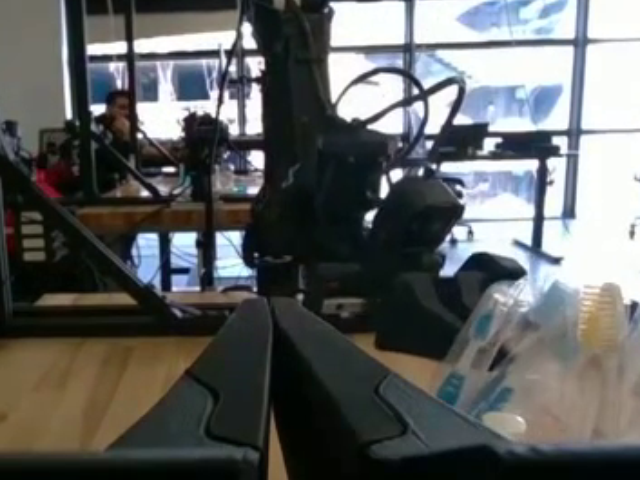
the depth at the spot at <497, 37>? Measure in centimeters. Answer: Along the camera's viewing axis, the spot at <497, 37> is 427.6 cm out.
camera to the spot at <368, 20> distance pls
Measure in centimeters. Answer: Along the camera's viewing axis, the spot at <368, 20> is 414.7 cm out.
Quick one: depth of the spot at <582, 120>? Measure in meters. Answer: The range from the camera to the spot at <582, 120> is 4.283 m.
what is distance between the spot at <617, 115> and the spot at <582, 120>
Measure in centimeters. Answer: The spot at <617, 115> and the spot at <582, 120> sit about 25.1 cm from each other.
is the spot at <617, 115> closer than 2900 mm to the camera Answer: No.
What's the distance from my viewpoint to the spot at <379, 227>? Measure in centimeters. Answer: The distance from the camera to the spot at <379, 227> is 46.7 cm.
